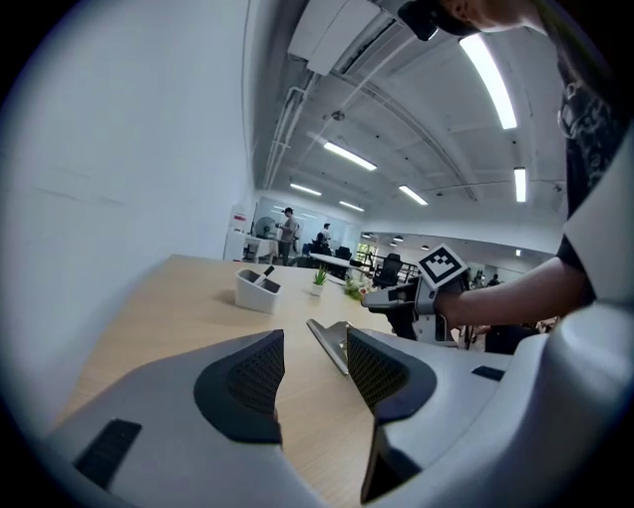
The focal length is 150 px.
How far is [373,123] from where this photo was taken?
243.9 centimetres

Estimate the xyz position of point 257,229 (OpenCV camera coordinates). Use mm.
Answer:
(-1825, -771, 4432)

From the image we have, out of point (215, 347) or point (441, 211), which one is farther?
point (441, 211)

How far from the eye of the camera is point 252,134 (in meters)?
2.125

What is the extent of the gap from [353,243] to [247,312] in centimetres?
528.6

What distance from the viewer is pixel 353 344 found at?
0.291 feet

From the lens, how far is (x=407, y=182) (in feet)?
13.491

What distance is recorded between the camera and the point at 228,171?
1536 millimetres

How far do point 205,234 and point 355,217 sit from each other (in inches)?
201.92

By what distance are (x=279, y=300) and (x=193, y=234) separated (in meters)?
1.029

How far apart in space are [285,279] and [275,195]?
508.4 cm

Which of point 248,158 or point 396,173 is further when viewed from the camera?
point 396,173

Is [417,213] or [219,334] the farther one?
[417,213]

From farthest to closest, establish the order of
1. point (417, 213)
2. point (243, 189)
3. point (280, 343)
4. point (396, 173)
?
point (417, 213) → point (396, 173) → point (243, 189) → point (280, 343)

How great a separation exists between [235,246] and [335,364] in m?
2.631

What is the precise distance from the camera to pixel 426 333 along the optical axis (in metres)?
0.188

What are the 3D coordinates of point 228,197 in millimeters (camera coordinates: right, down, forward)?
(-1255, -813, 1899)

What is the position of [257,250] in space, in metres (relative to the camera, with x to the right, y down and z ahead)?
(-1.281, -0.087, 3.129)

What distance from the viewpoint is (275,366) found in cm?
8.1

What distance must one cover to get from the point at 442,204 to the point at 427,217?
2.338ft

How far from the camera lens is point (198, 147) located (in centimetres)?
68.4

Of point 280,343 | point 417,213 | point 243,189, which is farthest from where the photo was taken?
point 417,213

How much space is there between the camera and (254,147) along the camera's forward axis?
8.741ft
